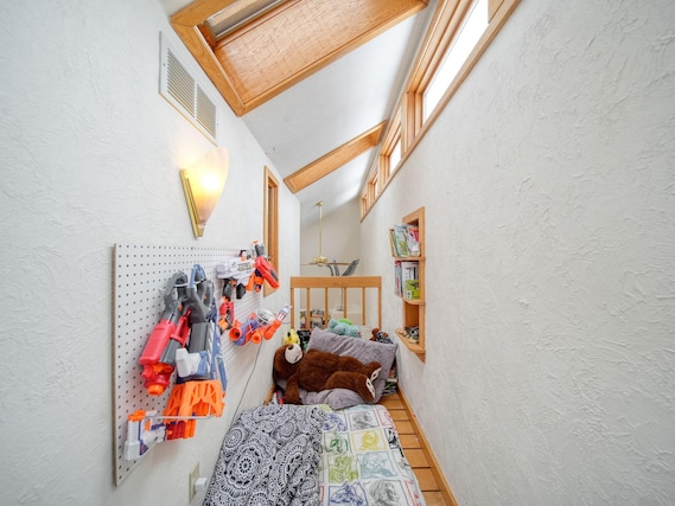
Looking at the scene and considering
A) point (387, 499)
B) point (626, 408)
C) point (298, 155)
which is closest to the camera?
point (626, 408)

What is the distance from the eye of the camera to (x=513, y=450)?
68 centimetres

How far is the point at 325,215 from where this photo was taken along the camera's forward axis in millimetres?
5076

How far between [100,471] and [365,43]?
1838mm

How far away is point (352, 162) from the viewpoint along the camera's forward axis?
10.3 ft

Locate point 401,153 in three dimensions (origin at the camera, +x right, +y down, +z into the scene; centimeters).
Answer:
(53, -81, 198)

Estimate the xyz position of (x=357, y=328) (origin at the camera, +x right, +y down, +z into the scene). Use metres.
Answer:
(0.21, 0.76, 2.46)

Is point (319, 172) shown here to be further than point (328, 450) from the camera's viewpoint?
Yes

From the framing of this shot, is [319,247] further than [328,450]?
Yes

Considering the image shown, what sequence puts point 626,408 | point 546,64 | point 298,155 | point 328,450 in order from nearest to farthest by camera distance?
point 626,408
point 546,64
point 328,450
point 298,155

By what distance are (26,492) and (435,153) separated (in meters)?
1.56

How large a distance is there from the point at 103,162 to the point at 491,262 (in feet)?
3.39

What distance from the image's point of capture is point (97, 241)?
19.9 inches

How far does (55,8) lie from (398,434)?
6.88ft

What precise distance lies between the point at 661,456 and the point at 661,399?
0.08 metres

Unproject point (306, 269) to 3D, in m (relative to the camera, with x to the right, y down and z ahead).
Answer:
(-0.64, 0.34, 5.19)

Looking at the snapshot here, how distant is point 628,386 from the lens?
0.39 m

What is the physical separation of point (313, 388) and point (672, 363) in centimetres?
192

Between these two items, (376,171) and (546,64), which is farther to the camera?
(376,171)

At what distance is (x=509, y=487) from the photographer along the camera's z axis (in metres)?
0.69

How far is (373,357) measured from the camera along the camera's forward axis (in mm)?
2024

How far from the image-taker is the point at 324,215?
5046mm

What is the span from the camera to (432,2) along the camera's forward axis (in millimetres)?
1257
